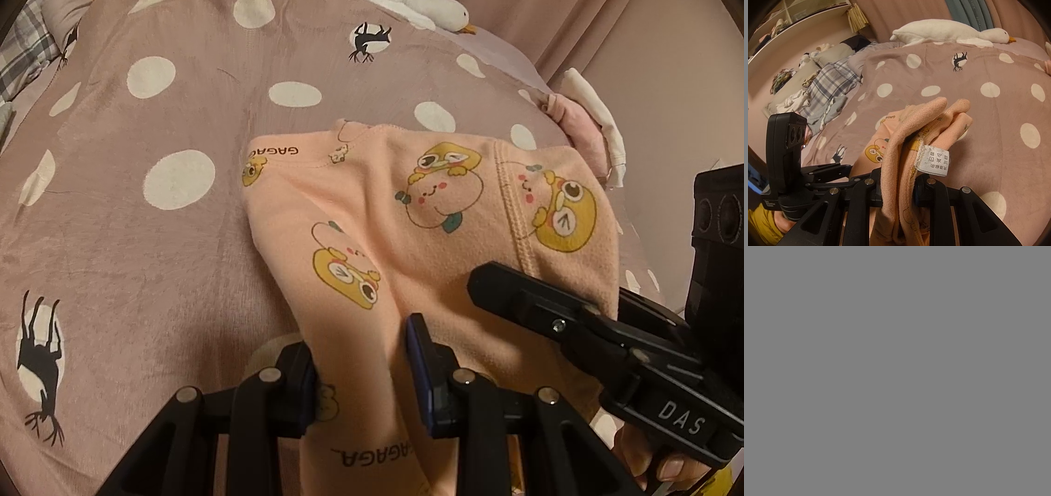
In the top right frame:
Need the farther of pixel (906,200) and pixel (920,73) from the camera.
Options: pixel (906,200) | pixel (920,73)

pixel (920,73)

What's the camera's distance to the peach garment near (918,121)?
Options: 351 mm | 78 mm | 165 mm | 37 mm

78 mm

How far from the white care label near (933,161) is the peach garment near (918,121)?
Options: 30 mm | 53 mm

30 mm

Find the real distance, not the image one, between pixel (799,119) and pixel (877,184).
Options: 242 mm | 61 mm | 30 mm | 121 mm

121 mm

Could you estimate how far the white care label near (933,161) is from the camera?
Options: 51 mm | 79 mm

79 mm

Which is nearer to us in this shot, pixel (877,184) or pixel (799,119)?
Options: pixel (877,184) | pixel (799,119)

pixel (877,184)

